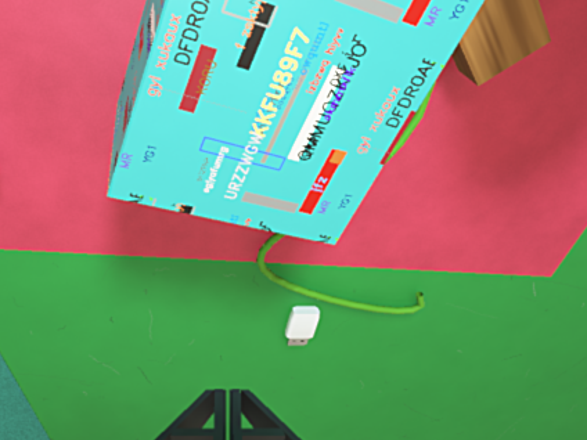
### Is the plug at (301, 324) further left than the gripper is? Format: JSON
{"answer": false}

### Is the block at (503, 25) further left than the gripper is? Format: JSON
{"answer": false}

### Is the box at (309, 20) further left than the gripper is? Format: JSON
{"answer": false}

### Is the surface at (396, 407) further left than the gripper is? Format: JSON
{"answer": false}

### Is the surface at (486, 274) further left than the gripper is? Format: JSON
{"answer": false}

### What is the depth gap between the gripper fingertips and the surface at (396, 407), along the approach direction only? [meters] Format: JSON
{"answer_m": 0.247}

